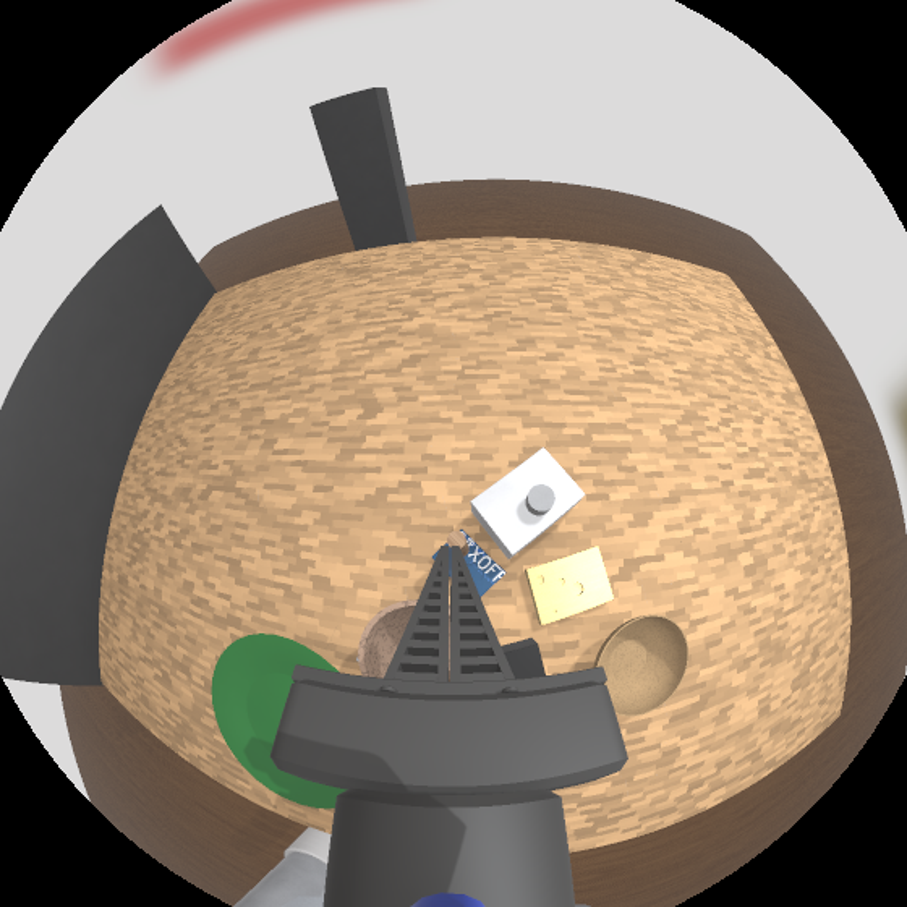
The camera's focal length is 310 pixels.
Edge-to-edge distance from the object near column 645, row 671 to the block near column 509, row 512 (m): 0.12
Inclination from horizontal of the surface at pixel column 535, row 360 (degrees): 0
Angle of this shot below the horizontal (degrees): 64
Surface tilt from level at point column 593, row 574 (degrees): 0
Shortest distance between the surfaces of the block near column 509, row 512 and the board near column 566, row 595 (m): 0.02
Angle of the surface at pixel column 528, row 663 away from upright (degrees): 90
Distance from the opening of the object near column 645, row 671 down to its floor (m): 0.04
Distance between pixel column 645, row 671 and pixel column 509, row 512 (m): 0.24
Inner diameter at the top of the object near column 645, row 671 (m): 0.10
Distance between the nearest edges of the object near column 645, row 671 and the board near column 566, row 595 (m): 0.03
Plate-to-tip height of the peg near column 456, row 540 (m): 0.06
